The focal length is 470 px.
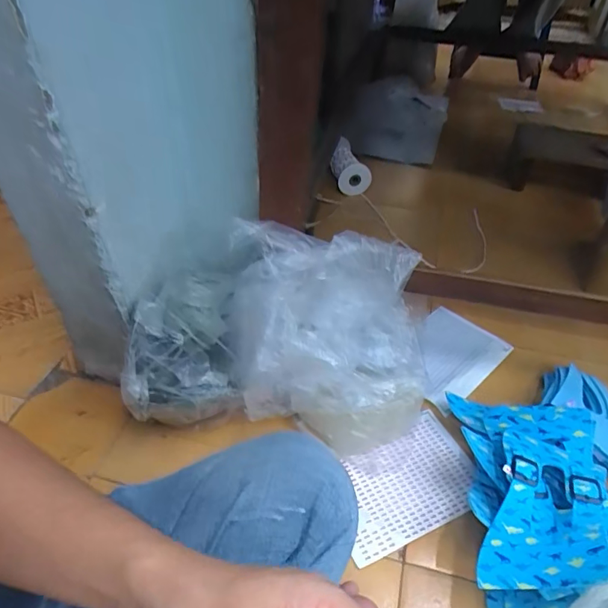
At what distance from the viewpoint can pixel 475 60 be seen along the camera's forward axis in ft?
5.714

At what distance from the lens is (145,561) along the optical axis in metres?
0.235

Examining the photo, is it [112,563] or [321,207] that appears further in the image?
[321,207]

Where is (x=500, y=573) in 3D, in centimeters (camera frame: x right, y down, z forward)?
(19.9, 27.2, 46.2)

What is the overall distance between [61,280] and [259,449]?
355 mm

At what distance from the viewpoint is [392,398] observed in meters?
0.611

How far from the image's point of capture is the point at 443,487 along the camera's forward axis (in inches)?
23.84

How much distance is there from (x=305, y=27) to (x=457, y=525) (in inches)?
23.61

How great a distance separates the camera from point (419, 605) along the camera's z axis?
49.9 centimetres

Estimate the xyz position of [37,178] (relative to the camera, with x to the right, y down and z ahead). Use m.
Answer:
(-0.269, -0.126, 0.481)

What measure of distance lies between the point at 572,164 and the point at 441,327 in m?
0.649

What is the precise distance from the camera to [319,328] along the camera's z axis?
59.3 cm

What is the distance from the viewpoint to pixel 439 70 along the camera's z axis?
5.799 feet

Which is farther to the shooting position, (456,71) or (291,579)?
(456,71)

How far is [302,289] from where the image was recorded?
60.3 centimetres

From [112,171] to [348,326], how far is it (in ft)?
2.415

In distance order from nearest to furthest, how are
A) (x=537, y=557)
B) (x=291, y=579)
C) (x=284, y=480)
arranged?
(x=291, y=579), (x=284, y=480), (x=537, y=557)

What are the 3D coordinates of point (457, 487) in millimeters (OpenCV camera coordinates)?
(201, 240, 602)

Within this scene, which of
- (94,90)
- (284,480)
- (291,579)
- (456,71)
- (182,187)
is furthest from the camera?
(456,71)

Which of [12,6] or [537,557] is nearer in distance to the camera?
[12,6]

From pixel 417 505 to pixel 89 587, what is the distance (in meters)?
0.447

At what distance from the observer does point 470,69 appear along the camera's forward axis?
176.8 cm

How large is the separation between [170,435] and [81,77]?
63.2 centimetres
